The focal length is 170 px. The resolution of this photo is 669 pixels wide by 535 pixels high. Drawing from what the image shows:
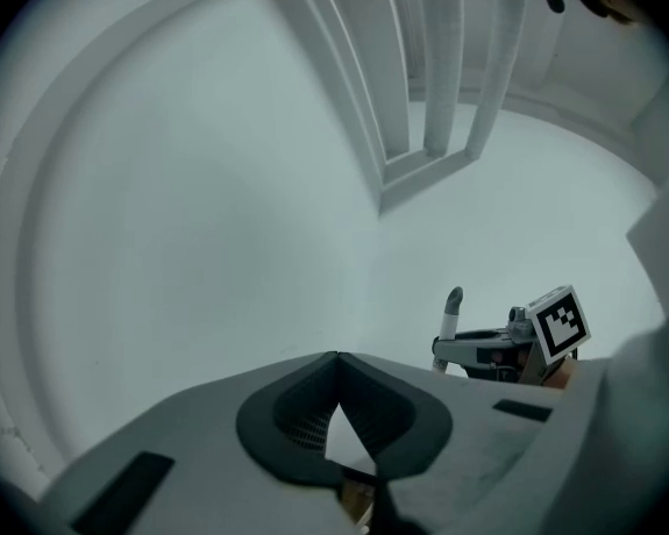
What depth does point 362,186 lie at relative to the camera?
1.904 feet

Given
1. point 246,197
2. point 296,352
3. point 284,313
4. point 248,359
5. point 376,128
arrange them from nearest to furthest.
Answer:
point 246,197 → point 248,359 → point 284,313 → point 296,352 → point 376,128

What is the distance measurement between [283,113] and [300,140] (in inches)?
2.16

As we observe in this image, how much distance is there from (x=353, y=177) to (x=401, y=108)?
54.7 cm

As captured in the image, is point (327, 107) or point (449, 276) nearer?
point (327, 107)

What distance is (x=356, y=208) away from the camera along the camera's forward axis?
55.0 centimetres

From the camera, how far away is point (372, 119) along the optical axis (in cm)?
61.5

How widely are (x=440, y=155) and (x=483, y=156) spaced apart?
0.27 meters

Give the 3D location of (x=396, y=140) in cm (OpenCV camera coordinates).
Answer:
(34.0, -71.2, 82.2)

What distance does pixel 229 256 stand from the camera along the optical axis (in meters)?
0.18

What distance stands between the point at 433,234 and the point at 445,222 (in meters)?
0.09

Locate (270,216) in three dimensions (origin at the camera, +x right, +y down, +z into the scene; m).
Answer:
(-0.088, -0.070, 0.230)

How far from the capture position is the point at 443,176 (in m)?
0.80

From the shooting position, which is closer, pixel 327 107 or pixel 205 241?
pixel 205 241

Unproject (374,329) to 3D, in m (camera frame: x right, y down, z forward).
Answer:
(0.189, 0.300, 0.806)

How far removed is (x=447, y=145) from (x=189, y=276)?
117.3cm

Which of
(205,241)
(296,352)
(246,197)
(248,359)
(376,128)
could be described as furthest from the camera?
(376,128)

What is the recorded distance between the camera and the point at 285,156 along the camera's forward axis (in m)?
0.23

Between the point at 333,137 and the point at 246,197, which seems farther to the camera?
the point at 333,137

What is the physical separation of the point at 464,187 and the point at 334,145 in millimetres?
803

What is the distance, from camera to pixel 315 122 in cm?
28.0

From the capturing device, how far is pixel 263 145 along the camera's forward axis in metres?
0.19

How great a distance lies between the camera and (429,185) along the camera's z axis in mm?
824
